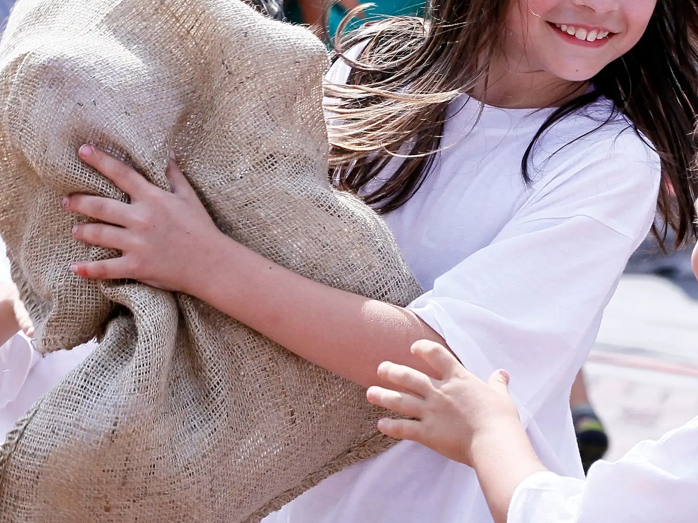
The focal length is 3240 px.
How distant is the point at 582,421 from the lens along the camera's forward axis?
28.5 ft

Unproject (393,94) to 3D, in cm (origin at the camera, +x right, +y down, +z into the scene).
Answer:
(6, -22, 434)

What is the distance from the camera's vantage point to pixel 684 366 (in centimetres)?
1080

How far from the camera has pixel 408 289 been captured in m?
3.78

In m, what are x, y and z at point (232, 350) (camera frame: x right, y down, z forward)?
(-0.13, 0.10, 3.61)

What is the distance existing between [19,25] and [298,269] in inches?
17.0

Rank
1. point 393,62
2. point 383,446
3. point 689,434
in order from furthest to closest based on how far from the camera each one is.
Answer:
point 393,62
point 383,446
point 689,434

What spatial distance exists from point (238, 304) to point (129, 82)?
0.27 m

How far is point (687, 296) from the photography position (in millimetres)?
12407

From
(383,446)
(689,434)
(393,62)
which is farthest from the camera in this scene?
(393,62)

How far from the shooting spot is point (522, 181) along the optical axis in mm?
4088

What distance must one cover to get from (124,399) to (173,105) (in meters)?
0.44

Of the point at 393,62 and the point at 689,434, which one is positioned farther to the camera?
the point at 393,62

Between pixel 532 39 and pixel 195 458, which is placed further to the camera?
pixel 532 39

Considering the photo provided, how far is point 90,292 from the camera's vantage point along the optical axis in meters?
3.52

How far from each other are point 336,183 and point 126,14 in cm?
68

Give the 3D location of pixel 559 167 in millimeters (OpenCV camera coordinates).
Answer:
(262, -116, 4015)

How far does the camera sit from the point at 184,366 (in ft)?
11.7

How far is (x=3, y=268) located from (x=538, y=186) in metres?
0.97

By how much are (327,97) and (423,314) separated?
841mm

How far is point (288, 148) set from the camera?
369 centimetres

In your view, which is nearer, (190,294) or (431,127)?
(190,294)

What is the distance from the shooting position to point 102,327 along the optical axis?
358cm
